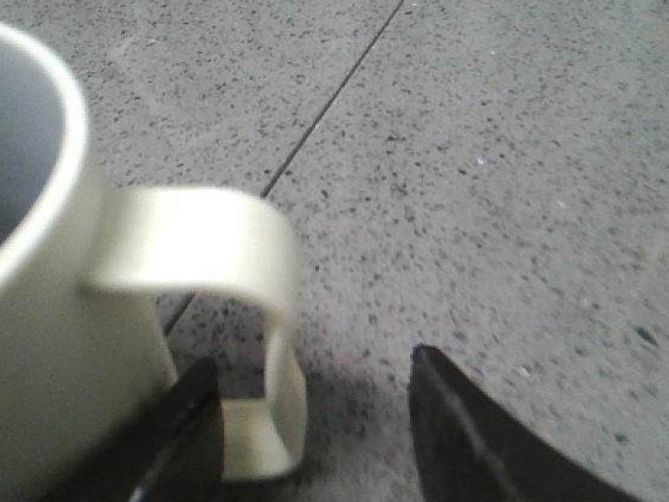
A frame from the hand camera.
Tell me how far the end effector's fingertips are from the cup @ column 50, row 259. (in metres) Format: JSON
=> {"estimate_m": 0.073}
